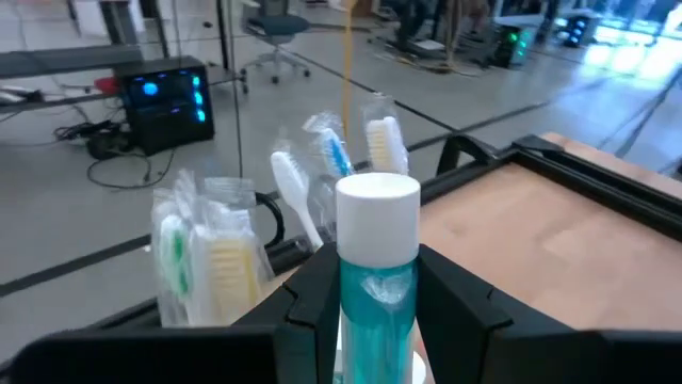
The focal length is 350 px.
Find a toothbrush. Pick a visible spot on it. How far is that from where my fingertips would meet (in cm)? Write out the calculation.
Where the fingertips would meet: pixel (375, 256), depth ~ 11.0 cm
Toothbrush: pixel (385, 138), depth ~ 17.7 cm
Forward = object depth - fingertip depth = 17.7 - 11.0 = 6.7 cm
Right of the fingertips ~ 1.1 cm
Down from the fingertips ~ -4.9 cm
Total distance = sqrt(forward**2 + right**2 + down**2) = sqrt(6.7**2 + 1.1**2 + (-4.9)**2) = 8.4 cm
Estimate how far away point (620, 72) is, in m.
4.318
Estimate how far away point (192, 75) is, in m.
2.045
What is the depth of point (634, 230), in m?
0.413
